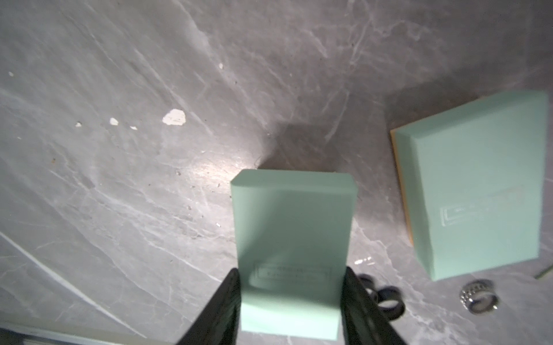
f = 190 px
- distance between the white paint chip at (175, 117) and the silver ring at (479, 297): 0.24 m.
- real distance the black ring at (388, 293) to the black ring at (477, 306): 0.07 m.
